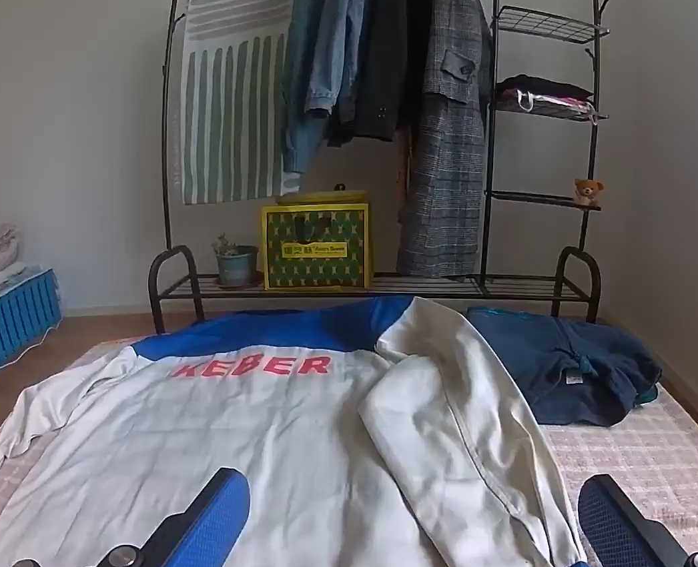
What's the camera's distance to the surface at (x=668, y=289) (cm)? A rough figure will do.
It's 120 cm away.
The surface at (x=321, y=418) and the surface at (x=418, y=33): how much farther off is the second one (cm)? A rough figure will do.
That's about 47 cm.
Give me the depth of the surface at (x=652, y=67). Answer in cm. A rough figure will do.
Close to 120 cm.
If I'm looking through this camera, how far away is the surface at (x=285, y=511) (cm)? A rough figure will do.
About 36 cm.
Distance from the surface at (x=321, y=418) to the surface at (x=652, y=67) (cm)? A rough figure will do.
Just about 184 cm.
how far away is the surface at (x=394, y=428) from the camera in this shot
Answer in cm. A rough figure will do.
Roughly 45 cm.
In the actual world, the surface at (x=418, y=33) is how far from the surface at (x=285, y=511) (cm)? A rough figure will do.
They're about 114 cm apart.
